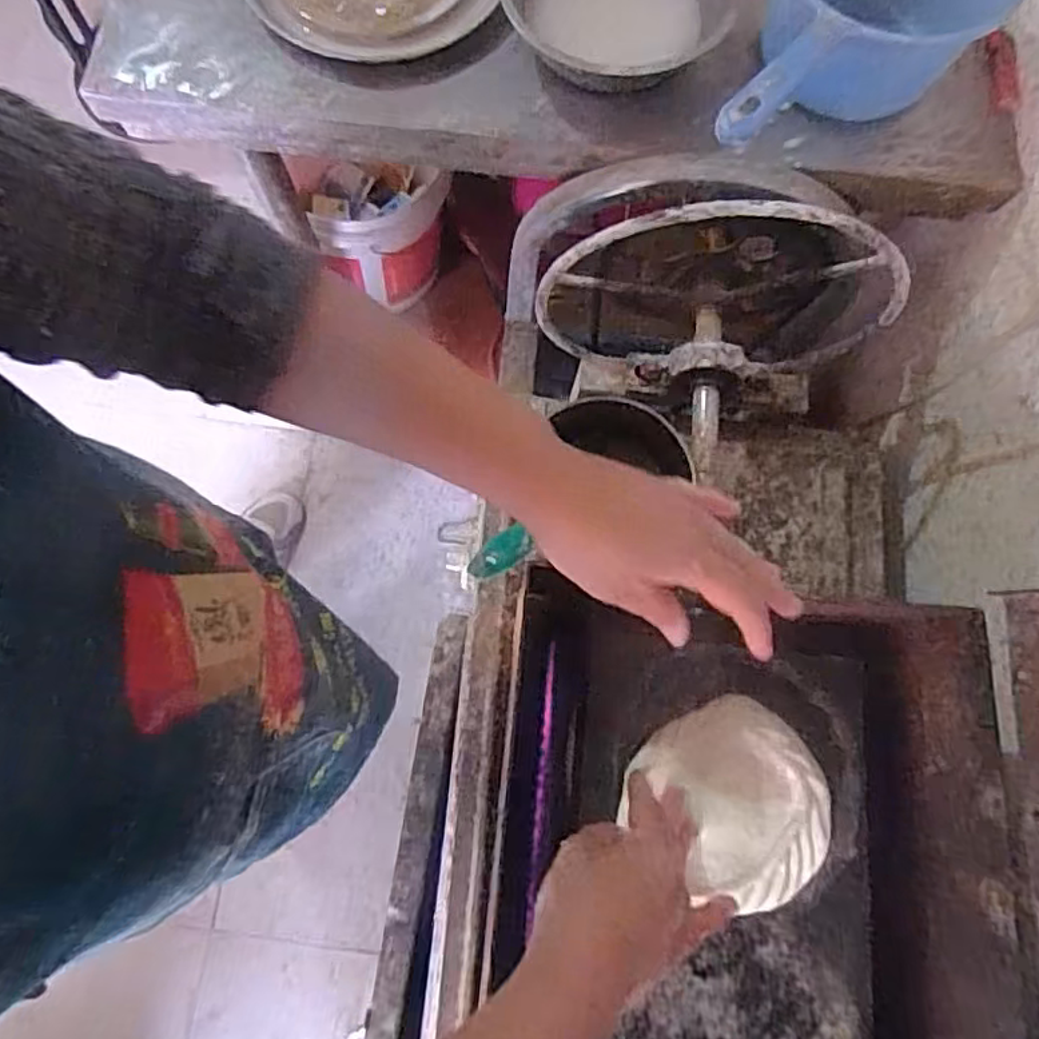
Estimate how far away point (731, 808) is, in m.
0.458
